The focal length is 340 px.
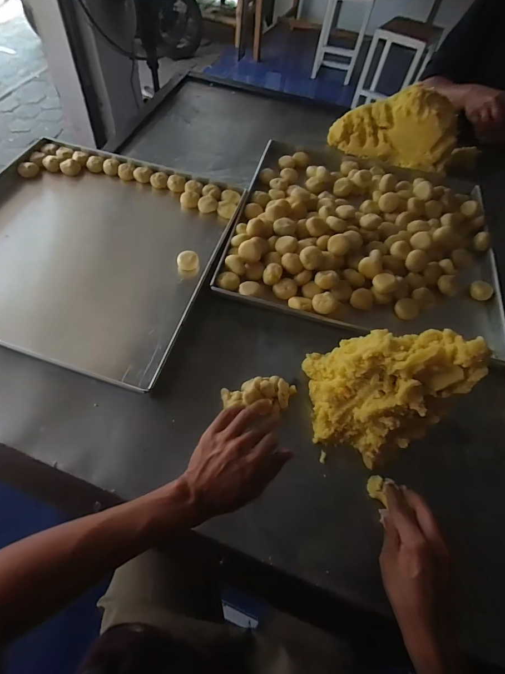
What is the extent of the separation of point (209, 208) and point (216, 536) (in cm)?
60.5

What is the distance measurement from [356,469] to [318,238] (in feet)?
1.390

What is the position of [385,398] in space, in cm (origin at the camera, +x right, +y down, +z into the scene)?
(16.7, 7.9, 44.9)

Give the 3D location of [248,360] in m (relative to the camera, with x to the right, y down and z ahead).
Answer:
(-0.009, 0.040, 0.576)

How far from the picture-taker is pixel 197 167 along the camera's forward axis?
84.4 centimetres

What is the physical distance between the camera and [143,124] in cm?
89.9

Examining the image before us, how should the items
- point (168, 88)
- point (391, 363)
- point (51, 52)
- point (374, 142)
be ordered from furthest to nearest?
point (51, 52), point (168, 88), point (374, 142), point (391, 363)

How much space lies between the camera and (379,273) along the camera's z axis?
63.4 cm

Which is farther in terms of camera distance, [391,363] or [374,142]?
[374,142]

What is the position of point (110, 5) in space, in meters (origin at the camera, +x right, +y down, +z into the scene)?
(-0.431, -1.002, 0.992)

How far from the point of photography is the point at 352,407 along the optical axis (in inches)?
19.16

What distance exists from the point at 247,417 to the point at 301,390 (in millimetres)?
148

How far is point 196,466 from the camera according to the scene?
0.385 metres

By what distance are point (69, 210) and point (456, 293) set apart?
35.18 inches

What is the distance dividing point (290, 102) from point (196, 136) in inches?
12.59

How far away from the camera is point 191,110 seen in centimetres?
96.6

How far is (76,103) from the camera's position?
1609 mm

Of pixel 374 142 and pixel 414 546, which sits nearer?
pixel 414 546

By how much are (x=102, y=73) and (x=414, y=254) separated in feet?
4.949

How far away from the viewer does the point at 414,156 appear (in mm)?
865

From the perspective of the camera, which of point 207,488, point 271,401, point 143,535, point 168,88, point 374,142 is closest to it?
point 143,535

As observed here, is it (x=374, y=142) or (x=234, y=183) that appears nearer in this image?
(x=234, y=183)

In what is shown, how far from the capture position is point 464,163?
0.996m
